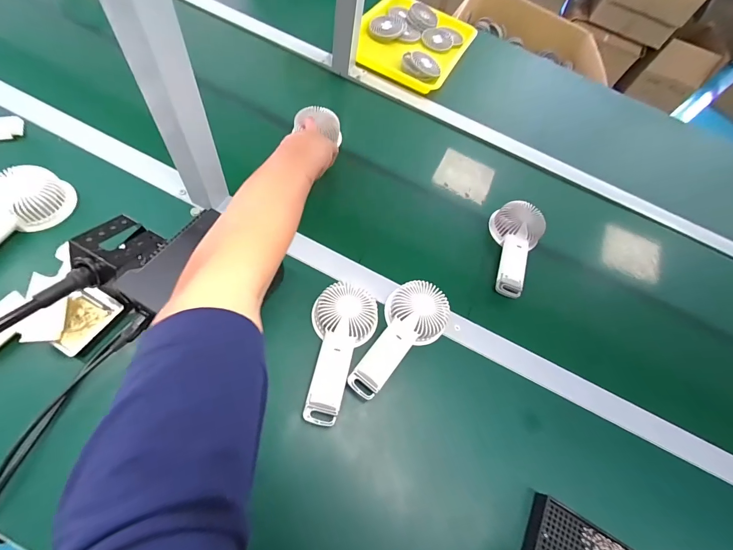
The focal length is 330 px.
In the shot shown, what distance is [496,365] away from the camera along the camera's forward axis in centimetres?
47.3

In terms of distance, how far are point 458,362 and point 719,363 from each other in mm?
505

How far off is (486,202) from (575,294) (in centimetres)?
31.1

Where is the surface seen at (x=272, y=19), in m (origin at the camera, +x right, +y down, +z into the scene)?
(-0.283, -0.772, 1.009)

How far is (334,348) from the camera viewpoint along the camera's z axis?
415 mm

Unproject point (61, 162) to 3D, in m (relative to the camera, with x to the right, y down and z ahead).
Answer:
(-0.466, -0.171, 0.511)

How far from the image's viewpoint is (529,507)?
39.1cm

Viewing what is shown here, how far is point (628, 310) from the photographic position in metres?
0.72

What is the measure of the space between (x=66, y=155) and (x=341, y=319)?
504 millimetres

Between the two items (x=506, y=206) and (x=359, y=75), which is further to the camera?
(x=359, y=75)

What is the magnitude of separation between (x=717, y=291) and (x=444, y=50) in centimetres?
84.5

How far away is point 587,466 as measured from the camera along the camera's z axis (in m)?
0.45

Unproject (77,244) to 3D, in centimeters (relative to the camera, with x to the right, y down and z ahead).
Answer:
(-32.4, -3.4, 37.5)

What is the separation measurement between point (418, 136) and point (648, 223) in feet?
1.69

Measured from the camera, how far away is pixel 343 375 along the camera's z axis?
16.14 inches

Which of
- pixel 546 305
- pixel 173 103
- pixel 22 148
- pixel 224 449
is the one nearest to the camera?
pixel 224 449

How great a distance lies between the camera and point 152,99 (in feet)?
1.17

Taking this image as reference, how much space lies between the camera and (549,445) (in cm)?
45.9

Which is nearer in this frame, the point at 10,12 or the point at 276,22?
the point at 10,12

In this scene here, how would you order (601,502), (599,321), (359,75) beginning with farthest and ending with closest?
(599,321)
(359,75)
(601,502)

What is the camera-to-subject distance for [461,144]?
78.4 cm

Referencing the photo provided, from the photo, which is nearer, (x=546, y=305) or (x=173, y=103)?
(x=173, y=103)

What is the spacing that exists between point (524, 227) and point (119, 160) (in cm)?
67.5
